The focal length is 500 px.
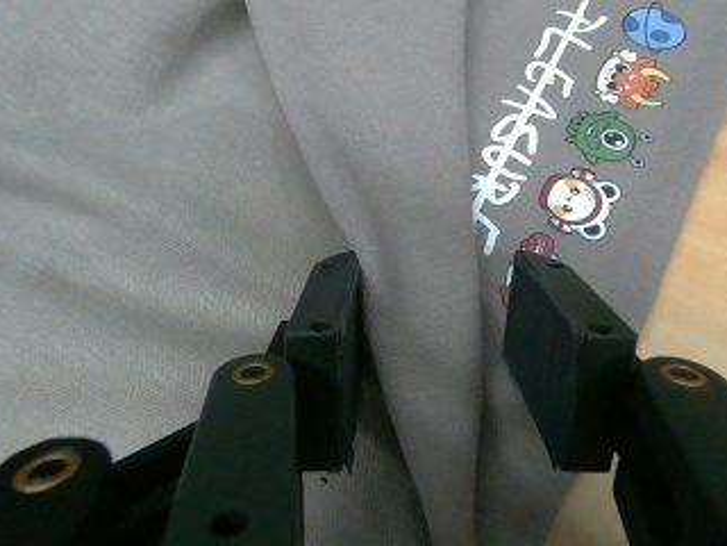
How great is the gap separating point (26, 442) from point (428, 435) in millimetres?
73

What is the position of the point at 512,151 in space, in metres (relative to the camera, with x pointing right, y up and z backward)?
(0.034, 0.028, -0.111)

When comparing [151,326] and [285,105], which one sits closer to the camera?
[151,326]

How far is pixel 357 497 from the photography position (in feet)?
0.272

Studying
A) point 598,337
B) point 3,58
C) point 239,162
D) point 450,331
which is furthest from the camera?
point 3,58

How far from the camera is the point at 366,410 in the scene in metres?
0.089

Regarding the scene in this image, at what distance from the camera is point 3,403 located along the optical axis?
0.095 m

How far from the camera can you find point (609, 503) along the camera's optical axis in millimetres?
79

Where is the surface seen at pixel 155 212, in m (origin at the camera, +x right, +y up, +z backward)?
(-0.045, 0.013, -0.110)

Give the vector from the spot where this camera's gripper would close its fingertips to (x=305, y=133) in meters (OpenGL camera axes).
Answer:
(-0.028, 0.040, -0.007)

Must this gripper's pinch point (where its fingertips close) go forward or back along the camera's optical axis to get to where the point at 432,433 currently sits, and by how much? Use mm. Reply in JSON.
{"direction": "back", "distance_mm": 28}

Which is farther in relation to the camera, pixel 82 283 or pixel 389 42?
pixel 389 42

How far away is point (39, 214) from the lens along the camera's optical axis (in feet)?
0.370

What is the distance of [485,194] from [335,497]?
0.217 ft

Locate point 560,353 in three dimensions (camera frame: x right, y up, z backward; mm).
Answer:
(29, -12, -71)

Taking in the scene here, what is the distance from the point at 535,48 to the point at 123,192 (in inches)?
4.37

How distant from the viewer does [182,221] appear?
0.357 feet

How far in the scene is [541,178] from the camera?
0.349ft

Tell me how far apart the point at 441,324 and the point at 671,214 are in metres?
0.073

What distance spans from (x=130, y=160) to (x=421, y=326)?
8.2 cm

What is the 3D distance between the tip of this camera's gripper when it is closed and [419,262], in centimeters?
1.8

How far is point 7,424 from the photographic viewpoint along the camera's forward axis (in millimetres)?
94

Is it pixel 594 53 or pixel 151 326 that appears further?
pixel 594 53

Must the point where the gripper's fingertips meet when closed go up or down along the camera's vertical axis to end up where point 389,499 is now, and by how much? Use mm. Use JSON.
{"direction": "down", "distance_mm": 32}

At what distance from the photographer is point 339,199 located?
10.6 centimetres

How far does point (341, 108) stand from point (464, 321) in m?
0.062

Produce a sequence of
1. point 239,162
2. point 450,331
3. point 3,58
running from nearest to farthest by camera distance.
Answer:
point 450,331
point 239,162
point 3,58
